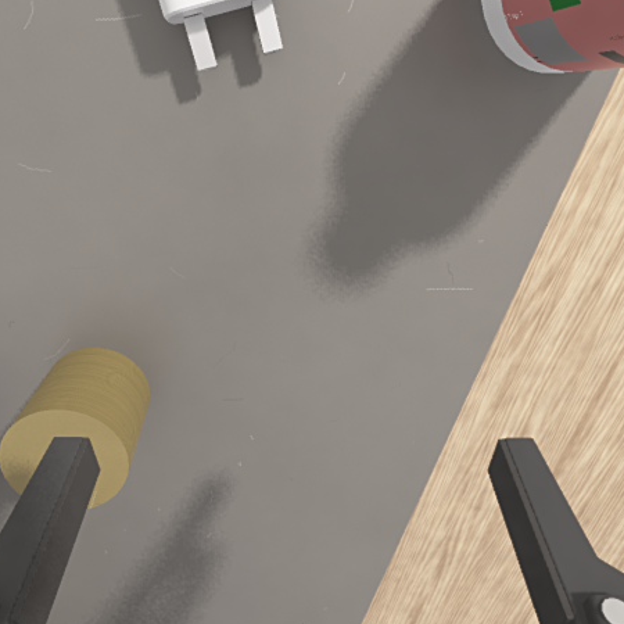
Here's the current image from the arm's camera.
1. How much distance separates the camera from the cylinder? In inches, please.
It's 7.2 inches away.
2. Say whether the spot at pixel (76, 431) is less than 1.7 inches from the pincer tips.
no
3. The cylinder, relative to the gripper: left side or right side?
Left!
